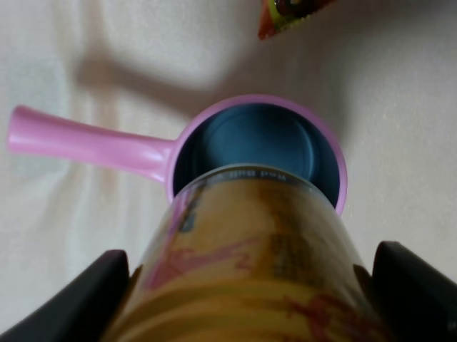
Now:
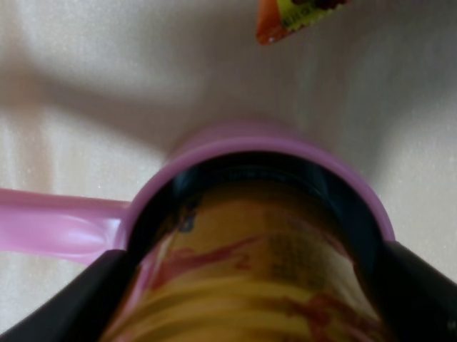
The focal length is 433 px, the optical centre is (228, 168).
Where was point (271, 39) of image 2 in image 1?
[267, 35]
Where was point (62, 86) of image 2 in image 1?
[128, 72]
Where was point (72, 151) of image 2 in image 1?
[132, 117]
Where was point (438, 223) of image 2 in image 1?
[390, 174]
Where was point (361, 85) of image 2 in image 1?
[332, 73]
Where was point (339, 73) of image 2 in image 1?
[316, 65]
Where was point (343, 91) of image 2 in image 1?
[320, 77]
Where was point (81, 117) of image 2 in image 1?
[139, 93]
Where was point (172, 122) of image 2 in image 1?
[201, 98]
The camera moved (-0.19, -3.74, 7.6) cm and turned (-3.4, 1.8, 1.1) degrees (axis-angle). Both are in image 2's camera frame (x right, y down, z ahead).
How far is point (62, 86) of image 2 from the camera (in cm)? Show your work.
Same point in image 1: (128, 72)
Lens distortion: small
With the camera's turn undone = (128, 72) rotated by (3.4, -1.8, -1.1) degrees = (110, 46)
Disparity in x = 110 − 62 = 48 px
Pixels from centre = 110 − 228 = -118 px
Depth = (focal length × move right − pixels from centre × move ahead) ÷ disparity = (433 × (-0.19) − (-118) × 7.6) ÷ 48 = (-82.27 − (-896.8)) ÷ 48 = 814.53 ÷ 48 = 17.0 cm
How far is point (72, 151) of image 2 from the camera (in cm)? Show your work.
Same point in image 1: (132, 117)
Lens distortion: small
With the camera's turn undone = (132, 117) rotated by (3.4, -1.8, -1.1) degrees = (115, 92)
Disparity in y = 92 − 151 = -59 px
Pixels from centre = 92 − 168 = -76 px
Depth = (focal length × move down − pixels from centre × move ahead) ÷ disparity = (433 × (-3.74) − (-76) × 7.6) ÷ (-59) = (-1619.42 − (-577.6)) ÷ (-59) = -1041.82 ÷ (-59) = 17.7 cm
